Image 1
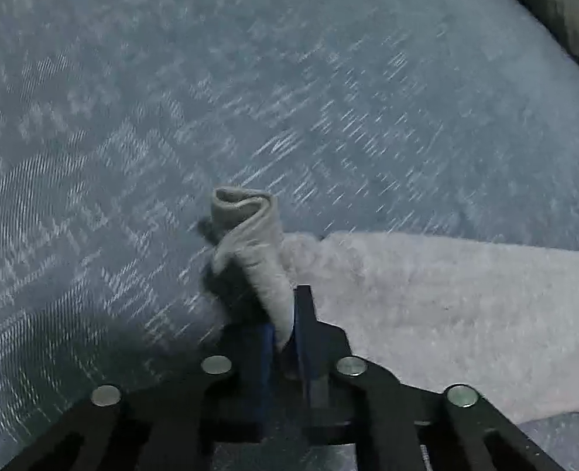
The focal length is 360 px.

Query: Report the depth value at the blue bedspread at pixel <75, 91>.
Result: 150 mm
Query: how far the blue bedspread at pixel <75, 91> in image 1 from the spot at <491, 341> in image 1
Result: 252 mm
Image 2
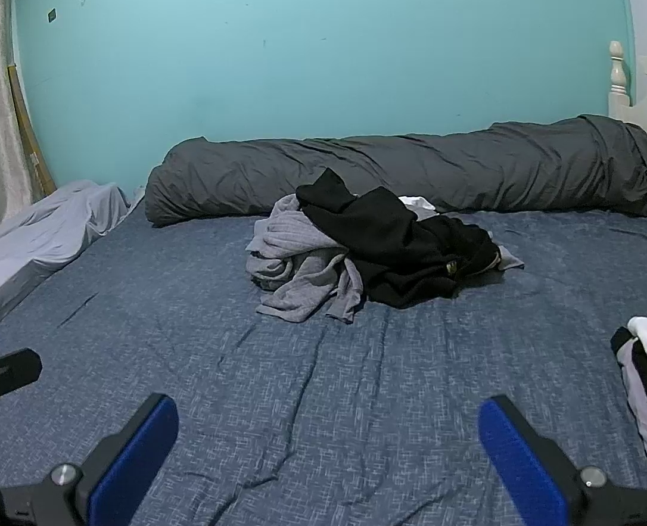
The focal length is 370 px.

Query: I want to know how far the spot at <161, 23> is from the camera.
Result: 1076 mm
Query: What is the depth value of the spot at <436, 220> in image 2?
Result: 708 mm
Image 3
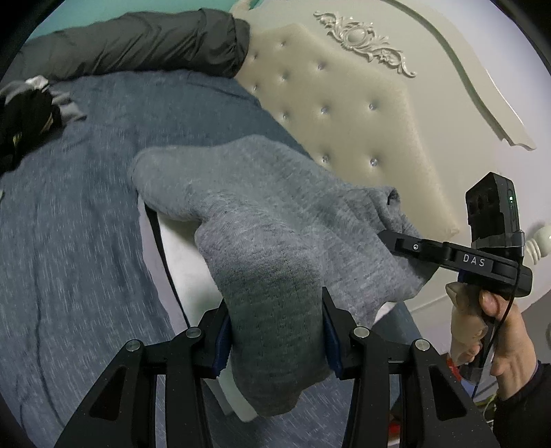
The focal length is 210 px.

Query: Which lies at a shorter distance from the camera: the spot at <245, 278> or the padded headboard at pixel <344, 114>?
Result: the spot at <245, 278>
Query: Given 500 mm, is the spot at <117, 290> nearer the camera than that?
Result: yes
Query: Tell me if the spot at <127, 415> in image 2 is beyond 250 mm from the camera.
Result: yes
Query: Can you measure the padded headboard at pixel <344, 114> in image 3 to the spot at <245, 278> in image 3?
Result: 463 mm
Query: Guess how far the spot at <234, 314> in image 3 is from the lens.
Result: 87 mm
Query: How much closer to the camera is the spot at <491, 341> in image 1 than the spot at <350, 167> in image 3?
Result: 279 mm
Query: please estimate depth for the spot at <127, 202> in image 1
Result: 141 mm
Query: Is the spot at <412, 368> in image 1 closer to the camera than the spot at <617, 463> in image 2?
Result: yes
